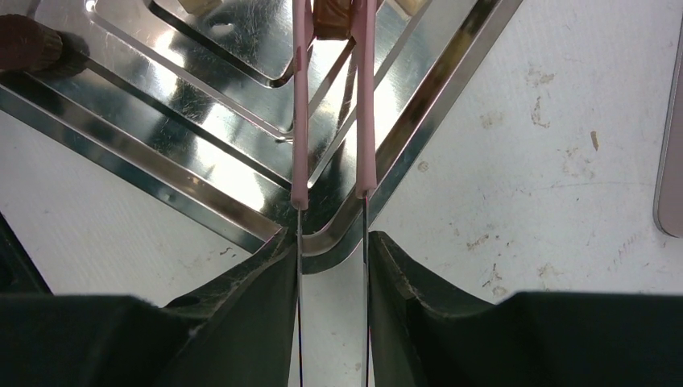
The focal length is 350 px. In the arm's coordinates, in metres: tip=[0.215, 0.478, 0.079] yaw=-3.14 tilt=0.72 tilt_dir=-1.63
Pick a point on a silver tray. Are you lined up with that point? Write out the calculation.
Silver tray: at (171, 108)
Spot straight below the gripper: (327, 206)
Offset right in the image ≈ -0.089 m
Offset up in the image ≈ 0.058 m
Image right, in the arm's axes = (cos(yaw), sin(yaw)) = (cos(-3.14), sin(-3.14)) = (-1.000, -0.002)
Image up, in the arm's axes = (-sin(yaw), cos(yaw)) = (0.002, -1.000)
Move = offset right · image right + offset up · image up = -0.089 · (-1.000, -0.002) + 0.058 · (0.002, -1.000) = (0.089, -0.058) m
Goal = tip + move = (0.215, 0.478) + (0.089, -0.058) = (0.304, 0.420) m
Length of the move = √(0.089² + (-0.058)²) = 0.106 m
Lined up (within 0.02 m)? 0.106 ≥ 0.02, so no
